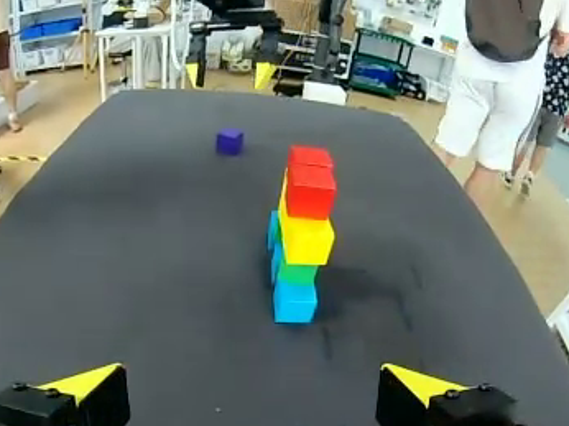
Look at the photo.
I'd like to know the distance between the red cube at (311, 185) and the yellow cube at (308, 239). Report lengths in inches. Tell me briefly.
Roughly 1.5 inches.
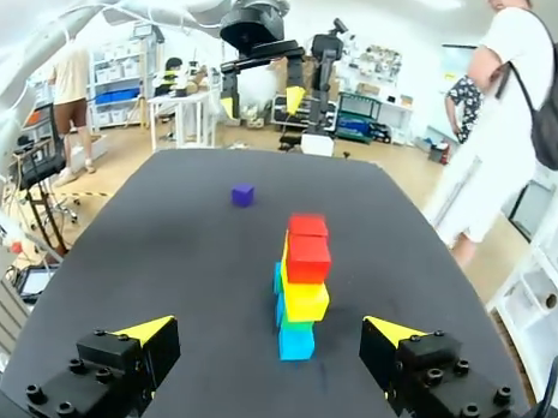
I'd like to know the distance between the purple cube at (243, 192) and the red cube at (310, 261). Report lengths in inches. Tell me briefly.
Roughly 11.2 inches.
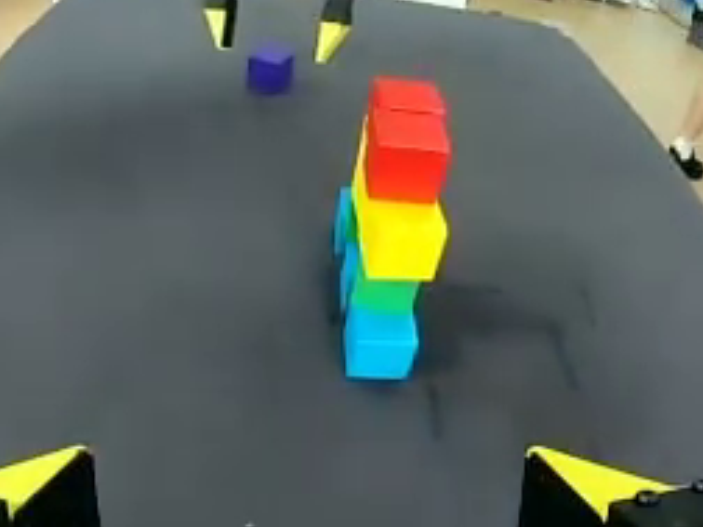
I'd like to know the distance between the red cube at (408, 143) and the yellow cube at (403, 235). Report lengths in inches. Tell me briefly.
Roughly 1.5 inches.
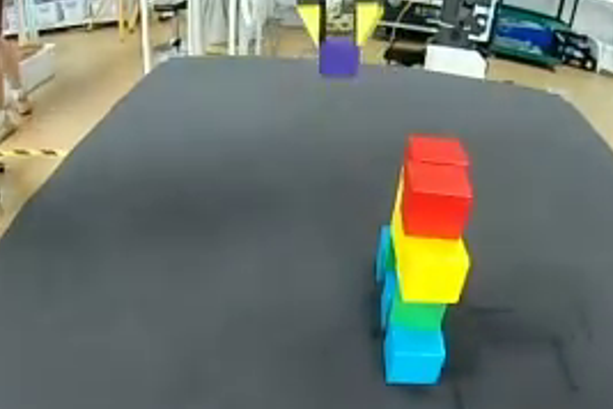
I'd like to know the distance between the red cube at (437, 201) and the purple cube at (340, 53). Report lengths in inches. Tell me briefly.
Roughly 8.0 inches.
